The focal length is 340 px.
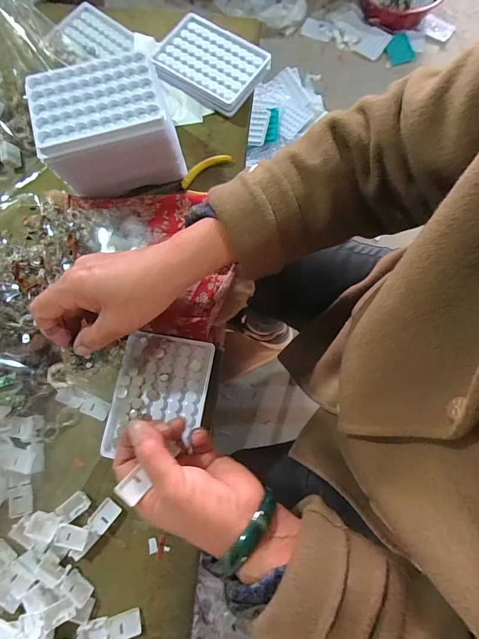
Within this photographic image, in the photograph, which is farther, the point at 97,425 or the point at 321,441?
the point at 321,441

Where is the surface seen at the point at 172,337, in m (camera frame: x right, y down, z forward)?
(-0.072, 0.019, 0.361)

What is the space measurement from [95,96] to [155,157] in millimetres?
73

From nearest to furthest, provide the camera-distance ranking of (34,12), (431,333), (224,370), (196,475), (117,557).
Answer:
1. (431,333)
2. (196,475)
3. (117,557)
4. (34,12)
5. (224,370)

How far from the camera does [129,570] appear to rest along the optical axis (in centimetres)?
32.3

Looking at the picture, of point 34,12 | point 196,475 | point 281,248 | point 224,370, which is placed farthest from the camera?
point 224,370

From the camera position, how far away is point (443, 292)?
0.627ft

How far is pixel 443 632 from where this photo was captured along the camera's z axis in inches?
8.76

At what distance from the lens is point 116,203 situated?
1.259 feet

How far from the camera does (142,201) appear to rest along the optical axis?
1.266 feet

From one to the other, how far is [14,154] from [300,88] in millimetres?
735

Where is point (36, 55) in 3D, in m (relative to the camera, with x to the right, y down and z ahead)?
(-0.260, -0.338, 0.432)

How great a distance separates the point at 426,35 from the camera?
1367 millimetres

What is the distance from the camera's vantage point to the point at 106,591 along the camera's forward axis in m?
0.319

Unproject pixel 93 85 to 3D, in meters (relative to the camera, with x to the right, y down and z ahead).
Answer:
(-0.142, -0.227, 0.327)

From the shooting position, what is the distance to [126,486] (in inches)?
10.21

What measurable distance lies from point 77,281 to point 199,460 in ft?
0.589

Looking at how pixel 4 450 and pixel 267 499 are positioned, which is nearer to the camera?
pixel 267 499

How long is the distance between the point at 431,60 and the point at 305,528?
178.0cm

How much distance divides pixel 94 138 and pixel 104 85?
2.31 inches

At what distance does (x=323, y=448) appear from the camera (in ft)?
1.481

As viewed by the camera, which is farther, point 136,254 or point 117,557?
point 117,557

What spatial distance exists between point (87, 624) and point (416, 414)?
0.341 metres
